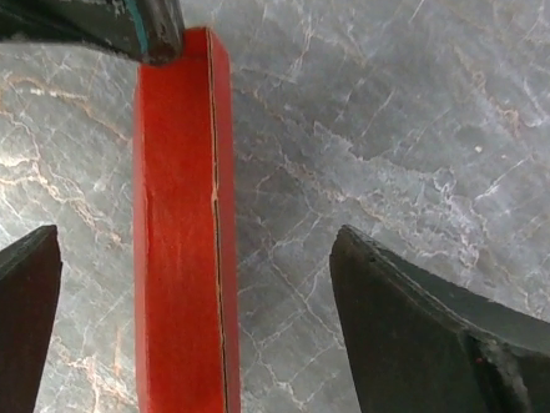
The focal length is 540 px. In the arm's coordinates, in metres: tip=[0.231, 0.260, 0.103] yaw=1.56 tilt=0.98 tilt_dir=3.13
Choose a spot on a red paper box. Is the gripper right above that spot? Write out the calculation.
Red paper box: pixel (183, 248)
Going straight down, the gripper lands at: (194, 234)
Offset right in the image ≈ -0.003 m
Offset up in the image ≈ -0.004 m
Image right, in the arm's axes = (cos(yaw), sin(yaw)) = (cos(1.56), sin(1.56)) = (0.011, 1.000)
Image up, in the arm's axes = (-sin(yaw), cos(yaw)) = (-1.000, 0.011)
Move = offset right × image right + offset up × image up = -0.003 × (0.011, 1.000) + (-0.004) × (-1.000, 0.011) = (0.004, -0.003) m
Target = tip + move = (0.231, 0.260) + (0.004, -0.003) = (0.235, 0.257) m
Distance to move = √(0.004² + (-0.003)²) = 0.005 m
Lined up (within 0.02 m)? 0.005 < 0.02, so yes
